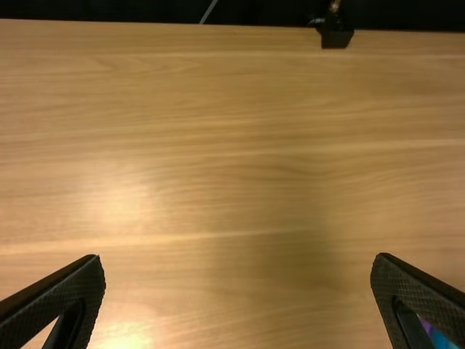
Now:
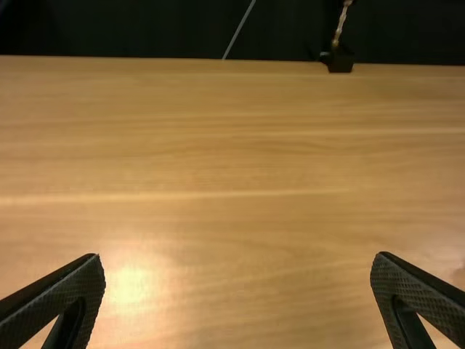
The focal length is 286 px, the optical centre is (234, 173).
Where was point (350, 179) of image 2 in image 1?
[317, 214]
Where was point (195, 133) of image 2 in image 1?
[170, 154]
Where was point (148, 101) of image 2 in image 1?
[117, 103]
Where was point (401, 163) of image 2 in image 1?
[368, 191]
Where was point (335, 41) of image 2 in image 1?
[334, 6]
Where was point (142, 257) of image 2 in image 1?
[128, 309]
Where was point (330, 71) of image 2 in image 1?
[323, 47]
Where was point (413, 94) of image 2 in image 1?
[405, 87]
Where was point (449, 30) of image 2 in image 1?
out of view
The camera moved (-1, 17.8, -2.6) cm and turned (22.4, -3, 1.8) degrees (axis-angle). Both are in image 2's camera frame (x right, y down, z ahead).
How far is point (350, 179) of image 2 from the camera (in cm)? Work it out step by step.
In image 1: (317, 214)
Lens distortion: small
Without the rotation = (317, 214) rotated by (-22.4, 3, -1.8) degrees = (351, 340)
Shift in y = 340 - 179 = 161 px
Pixels from centre = 340 - 173 = 167 px
Depth = (focal length * move down - pixels from centre * move ahead) / shift = (286 * 17.8 - 167 * (-2.6)) / 161 = (5090.8 - (-434.2)) / 161 = 5525 / 161 = 34.3 cm
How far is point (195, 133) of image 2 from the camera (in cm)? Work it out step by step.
In image 1: (170, 154)
Lens distortion: small
Without the rotation = (170, 154) rotated by (-22.4, 3, -1.8) degrees = (184, 271)
Shift in y = 271 - 133 = 138 px
Pixels from centre = 271 - 173 = 98 px
Depth = (focal length * move down - pixels from centre * move ahead) / shift = (286 * 17.8 - 98 * (-2.6)) / 138 = (5090.8 - (-254.8)) / 138 = 5345.6 / 138 = 38.7 cm
